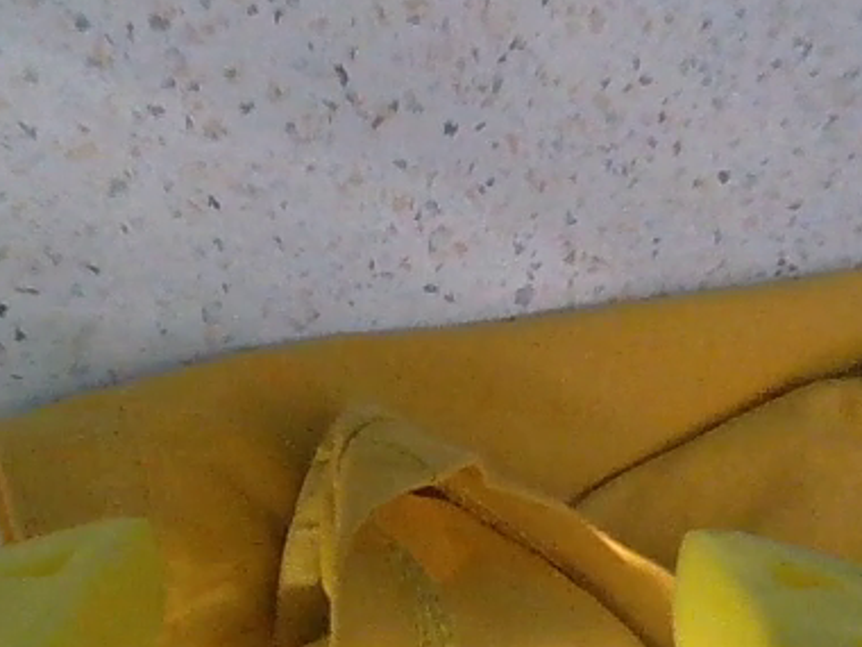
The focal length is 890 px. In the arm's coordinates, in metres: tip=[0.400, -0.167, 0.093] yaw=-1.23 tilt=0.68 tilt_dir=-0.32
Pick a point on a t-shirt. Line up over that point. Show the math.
T-shirt: pixel (427, 591)
Spot straight below the gripper: (251, 464)
Offset right in the picture ≈ 0.020 m
Offset up in the picture ≈ -0.016 m
Picture right, in the arm's axes = (cos(yaw), sin(yaw)) = (cos(-1.23), sin(-1.23)) = (0.334, -0.942)
Picture up, in the arm's axes = (-sin(yaw), cos(yaw)) = (0.942, 0.334)
Move = offset right × picture right + offset up × picture up = 0.020 × (0.334, -0.942) + (-0.016) × (0.942, 0.334) = (-0.008, -0.024) m
New position = tip + move = (0.400, -0.167) + (-0.008, -0.024) = (0.392, -0.191) m
Length of the move = √((-0.008)² + (-0.024)²) = 0.025 m
Lined up already (within 0.02 m)? 0.025 ≥ 0.02, so no
